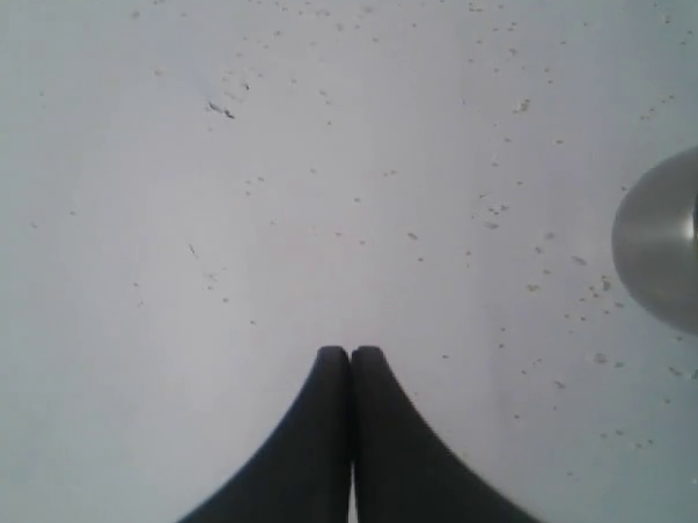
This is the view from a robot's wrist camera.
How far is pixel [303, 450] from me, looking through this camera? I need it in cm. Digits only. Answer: 7.9
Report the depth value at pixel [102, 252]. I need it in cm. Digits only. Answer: 27.1
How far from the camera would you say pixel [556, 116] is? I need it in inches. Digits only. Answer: 10.2
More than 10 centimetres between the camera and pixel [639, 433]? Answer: Yep.
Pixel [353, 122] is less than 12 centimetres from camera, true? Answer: Nope.
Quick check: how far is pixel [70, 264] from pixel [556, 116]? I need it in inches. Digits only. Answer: 9.3
